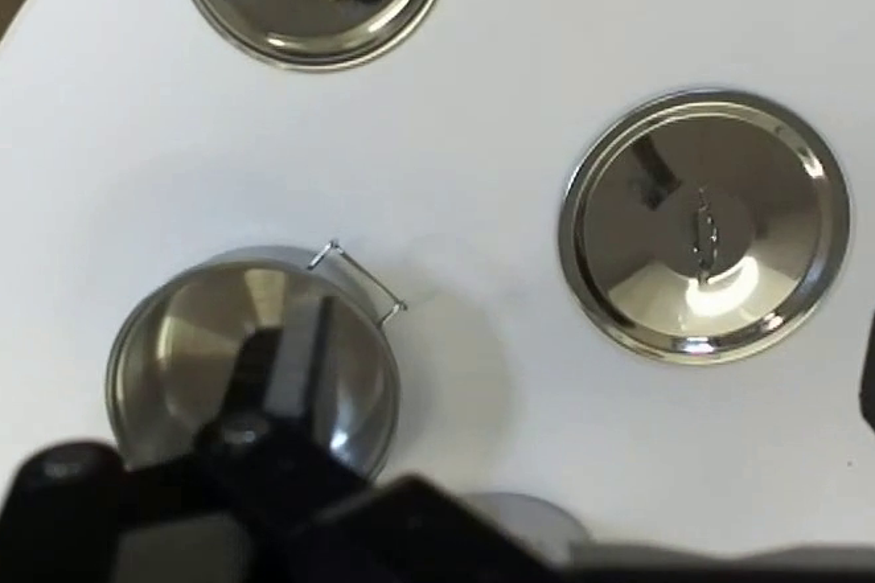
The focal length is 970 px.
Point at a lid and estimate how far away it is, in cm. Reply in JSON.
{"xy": [705, 213], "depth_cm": 34.4}
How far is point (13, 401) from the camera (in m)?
0.378
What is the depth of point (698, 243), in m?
0.346
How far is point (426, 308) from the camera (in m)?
0.359
